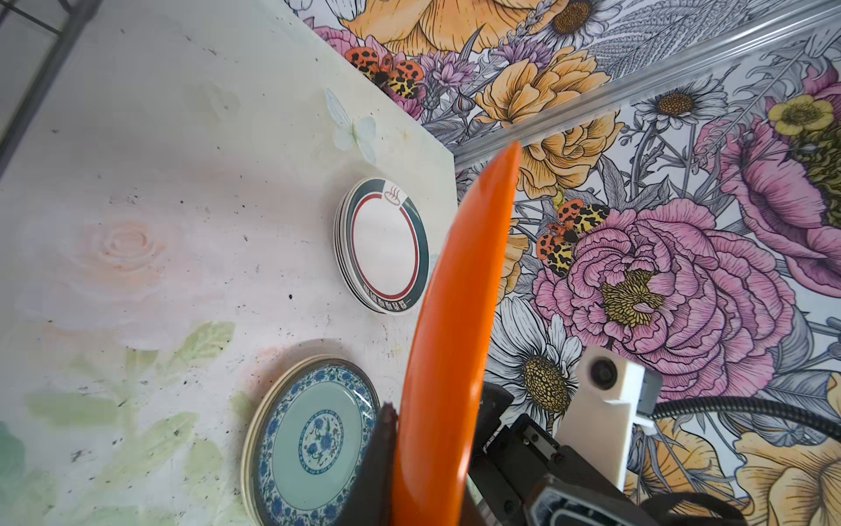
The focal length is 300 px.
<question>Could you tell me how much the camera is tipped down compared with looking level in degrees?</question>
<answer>~34 deg</answer>
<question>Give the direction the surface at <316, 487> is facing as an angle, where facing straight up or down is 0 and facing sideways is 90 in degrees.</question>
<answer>~7 deg</answer>
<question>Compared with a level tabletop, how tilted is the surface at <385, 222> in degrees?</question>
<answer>~3 deg</answer>
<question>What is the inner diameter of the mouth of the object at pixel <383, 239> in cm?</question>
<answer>~16.1 cm</answer>
